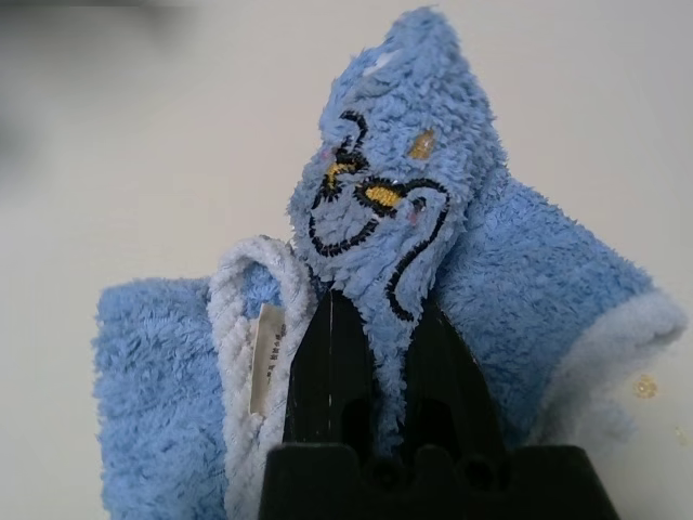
- Report the point-to-point distance between the spot at column 354, row 304 and the cloth at column 401, row 249. Measure in cm. Use a full sentence.
- The direct distance between the spot at column 354, row 304 and the cloth at column 401, row 249 works out to 1.7 centimetres.
- So how far away from us is the cloth at column 401, row 249 in this picture (cm)? Use a full sentence.
- The distance from the camera to the cloth at column 401, row 249 is 10.1 centimetres.
- What is the distance between the camera and the spot at column 207, row 343 (cm)? Use a full sentence.
- The camera's distance to the spot at column 207, row 343 comes out to 11.3 centimetres.
- camera to the spot at column 376, row 139 distance pls
Measure in cm. Use a full sentence.
- Seen from the camera, the spot at column 376, row 139 lies at a depth of 10.1 centimetres.
- Depth to the spot at column 213, row 463, please. Measure in cm. Use a full sentence.
- In camera coordinates, the spot at column 213, row 463 has a depth of 10.3 centimetres.
